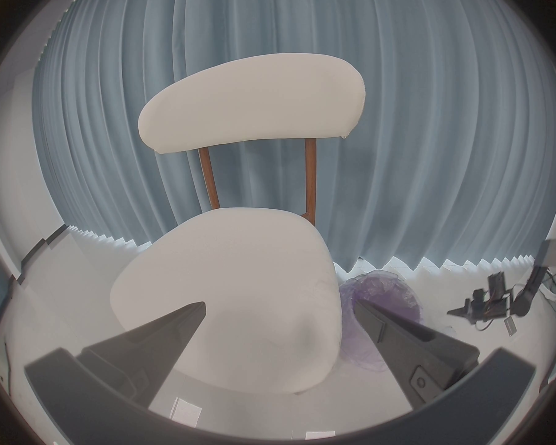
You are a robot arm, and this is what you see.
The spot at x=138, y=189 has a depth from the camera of 62.9 centimetres.
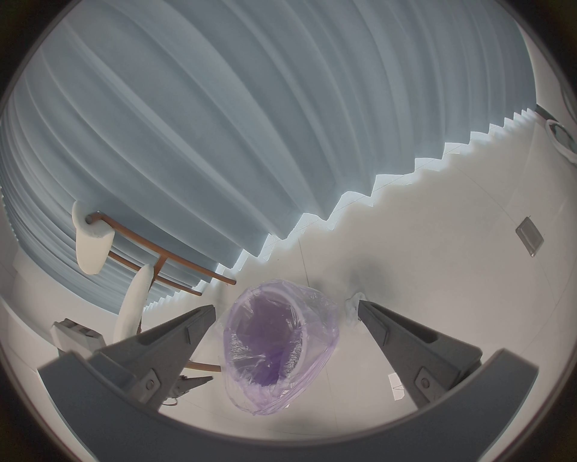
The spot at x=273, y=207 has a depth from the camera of 60.3 centimetres.
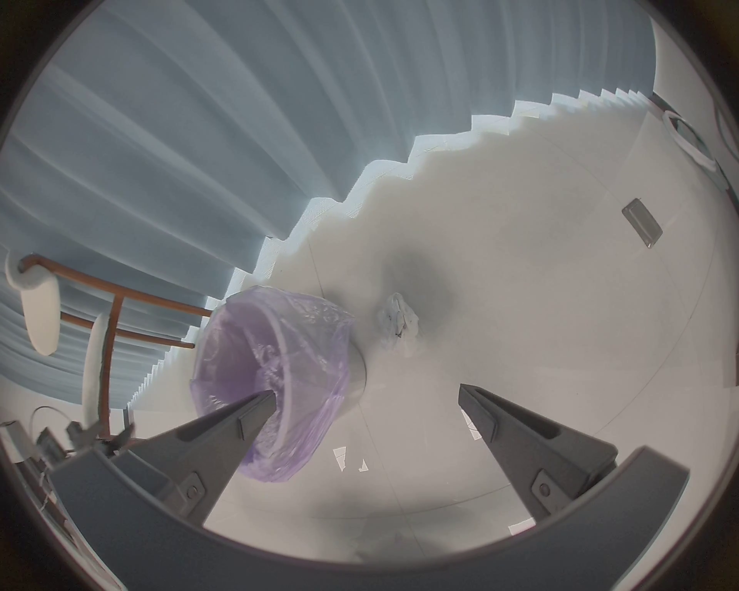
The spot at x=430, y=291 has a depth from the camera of 37.5 centimetres.
